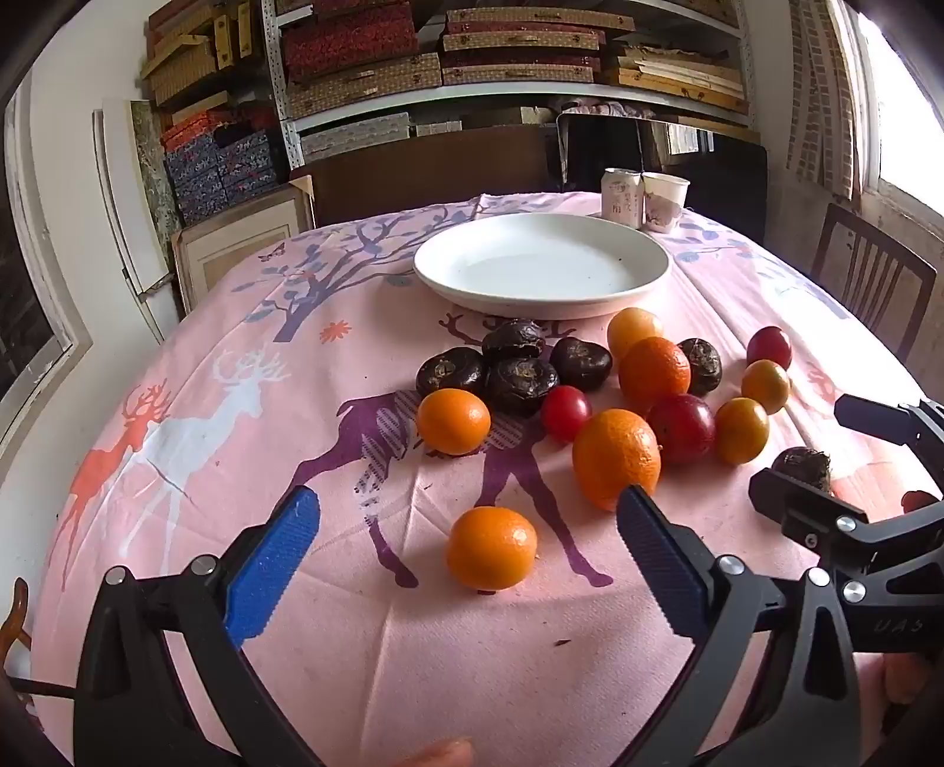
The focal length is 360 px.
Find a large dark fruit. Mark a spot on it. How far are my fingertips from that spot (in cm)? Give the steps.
Where the fingertips would meet: at (466, 483), depth ≈ 13.1 cm
Large dark fruit: at (582, 363), depth ≈ 21.8 cm
Ahead = object depth - fingertip depth = 21.8 - 13.1 = 8.7 cm
Right of the fingertips ≈ 7.1 cm
Down from the fingertips ≈ -5.0 cm
Total distance = √(ahead² + right² + down²) = √(8.7² + 7.1² + (-5.0)²) = 12.3 cm
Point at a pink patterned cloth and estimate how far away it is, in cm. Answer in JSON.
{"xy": [287, 379], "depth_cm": 27.3}
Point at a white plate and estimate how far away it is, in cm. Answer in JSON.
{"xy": [519, 265], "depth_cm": 37.0}
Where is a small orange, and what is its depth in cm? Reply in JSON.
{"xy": [493, 544], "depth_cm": 12.5}
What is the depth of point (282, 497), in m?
0.188
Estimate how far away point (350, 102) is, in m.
0.885
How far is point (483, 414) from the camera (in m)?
0.191
